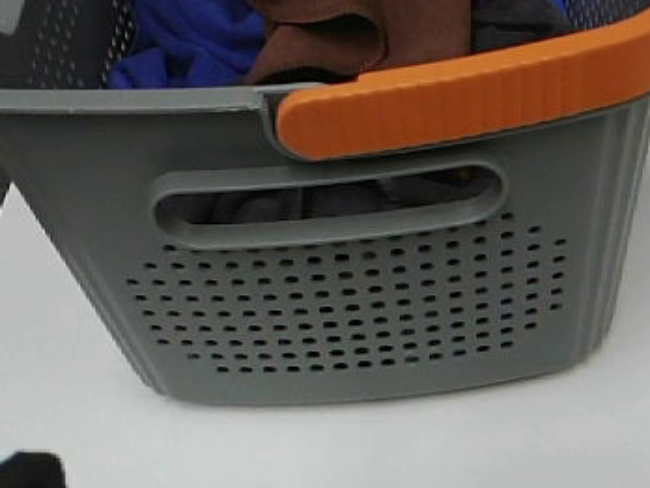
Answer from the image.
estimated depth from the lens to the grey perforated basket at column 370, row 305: 36.1 cm
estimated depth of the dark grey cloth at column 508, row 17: 49.2 cm
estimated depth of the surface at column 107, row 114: 28.5 cm
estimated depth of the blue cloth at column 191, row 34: 49.0 cm
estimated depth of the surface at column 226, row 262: 34.3 cm
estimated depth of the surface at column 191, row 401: 43.2 cm
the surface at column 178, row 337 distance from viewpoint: 38.7 cm
